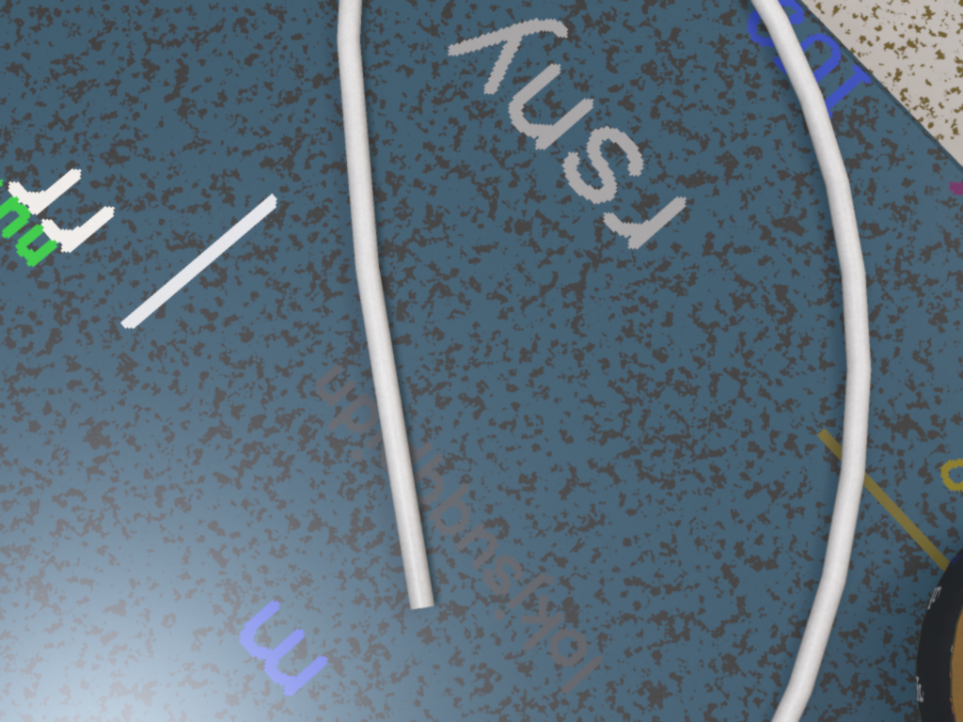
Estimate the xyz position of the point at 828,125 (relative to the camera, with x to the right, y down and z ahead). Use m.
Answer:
(0.077, -0.052, 0.368)

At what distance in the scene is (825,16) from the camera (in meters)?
1.331

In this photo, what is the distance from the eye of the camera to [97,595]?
1.165 feet

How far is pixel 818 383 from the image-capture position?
1.192 feet

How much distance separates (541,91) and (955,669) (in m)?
0.153

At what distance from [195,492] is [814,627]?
13.5cm

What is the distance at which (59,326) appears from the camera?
1.197ft

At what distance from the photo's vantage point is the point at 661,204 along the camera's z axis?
1.213 ft

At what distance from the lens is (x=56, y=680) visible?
1.156 feet

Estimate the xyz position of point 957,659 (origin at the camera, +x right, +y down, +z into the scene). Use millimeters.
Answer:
(93, 58, 322)

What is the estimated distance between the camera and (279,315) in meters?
0.365

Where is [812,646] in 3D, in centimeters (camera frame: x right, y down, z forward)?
(7.0, 6.0, 34.9)

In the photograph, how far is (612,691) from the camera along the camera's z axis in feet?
1.156

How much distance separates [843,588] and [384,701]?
0.100 m

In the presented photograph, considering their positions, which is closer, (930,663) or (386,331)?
(930,663)

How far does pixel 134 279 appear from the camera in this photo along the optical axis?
1.202 ft

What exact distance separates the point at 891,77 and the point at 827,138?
1004 millimetres

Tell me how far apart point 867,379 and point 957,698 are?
0.238ft

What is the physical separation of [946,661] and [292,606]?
135 millimetres
